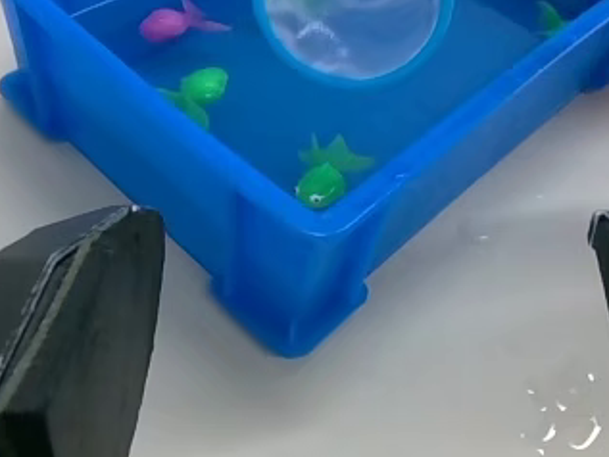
1. Say the depth of the spot at (x=421, y=300).
0.297 meters
2. Tell me if the spot at (x=337, y=217) is nearer to the camera than 0.097 meters.
Nope
3. Of the spot at (x=108, y=329) and the spot at (x=81, y=162), which one is farther from the camera?
The spot at (x=81, y=162)
4. How far is the spot at (x=456, y=277) from where the picture was taken?
0.308 meters
5. Could you estimate how far the spot at (x=496, y=237) is from the camera?
0.325 meters
6. Tell me the distance from the viewpoint to the spot at (x=62, y=175).
0.313 meters
7. If you measured straight from the spot at (x=81, y=162) to the spot at (x=496, y=237) with a ruler, what would you get?
0.179 meters
